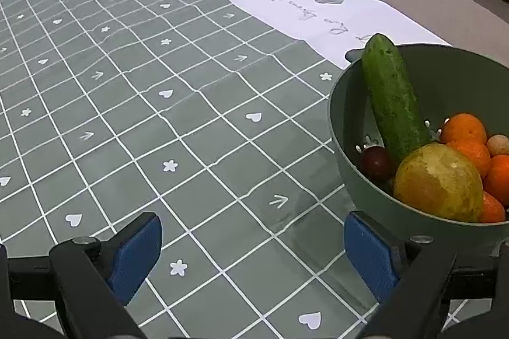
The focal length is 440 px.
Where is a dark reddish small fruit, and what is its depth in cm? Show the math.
Position in the image: (377, 168)
Opposite edges: (367, 147), (384, 181)
Apparent size = √((384 - 367)² + (181 - 147)²) = 38 px
Actual size ≈ 3.1 cm
Distance = focal length · actual size / apparent size = 440 · 3.1 / 38 = 35.9 cm
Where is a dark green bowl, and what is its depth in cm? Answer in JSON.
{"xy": [452, 81], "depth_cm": 37.8}
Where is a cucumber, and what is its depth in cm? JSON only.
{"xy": [394, 102], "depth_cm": 32.5}
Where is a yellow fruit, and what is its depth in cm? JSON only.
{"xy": [436, 181], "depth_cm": 25.7}
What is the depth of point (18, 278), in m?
0.083
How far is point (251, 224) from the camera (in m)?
0.340
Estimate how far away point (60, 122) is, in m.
0.448
